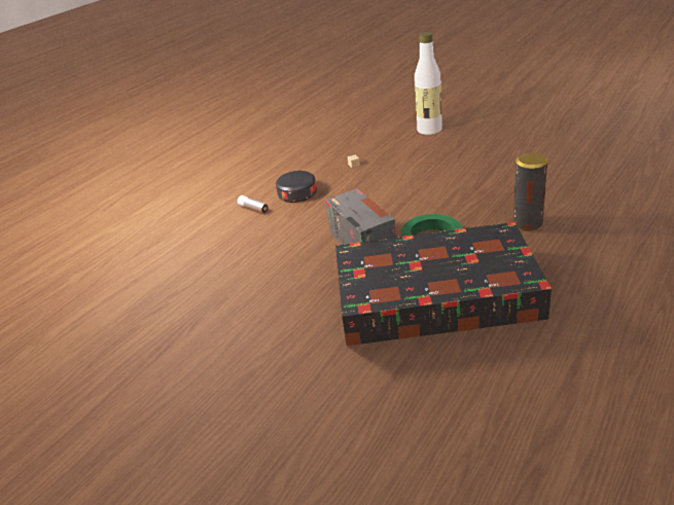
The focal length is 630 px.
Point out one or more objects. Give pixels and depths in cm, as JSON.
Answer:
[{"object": "can", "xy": [295, 186], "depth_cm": 130.6}, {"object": "box", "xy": [439, 284], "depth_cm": 94.3}, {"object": "battery", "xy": [253, 205], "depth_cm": 130.0}]

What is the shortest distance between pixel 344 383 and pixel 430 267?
231mm

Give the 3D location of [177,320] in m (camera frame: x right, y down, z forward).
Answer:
(-0.263, 0.112, 1.046)

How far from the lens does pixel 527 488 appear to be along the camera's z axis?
0.71 meters

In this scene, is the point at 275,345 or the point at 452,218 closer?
the point at 275,345

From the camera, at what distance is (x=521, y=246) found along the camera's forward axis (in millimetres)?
997

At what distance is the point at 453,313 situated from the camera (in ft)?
3.02

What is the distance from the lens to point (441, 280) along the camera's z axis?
3.119 ft

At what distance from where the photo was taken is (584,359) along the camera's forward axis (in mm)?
863

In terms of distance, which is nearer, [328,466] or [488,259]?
[328,466]

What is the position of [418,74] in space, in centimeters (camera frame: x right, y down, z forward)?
(18.8, -41.2, 145.1)

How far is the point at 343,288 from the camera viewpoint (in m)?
0.96

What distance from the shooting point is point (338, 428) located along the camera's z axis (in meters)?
0.82

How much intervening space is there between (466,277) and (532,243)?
0.22 metres

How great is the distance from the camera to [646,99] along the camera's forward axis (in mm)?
1537

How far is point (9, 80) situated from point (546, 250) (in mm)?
2067

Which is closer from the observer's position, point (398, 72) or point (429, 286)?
point (429, 286)

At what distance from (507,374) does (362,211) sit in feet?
1.31
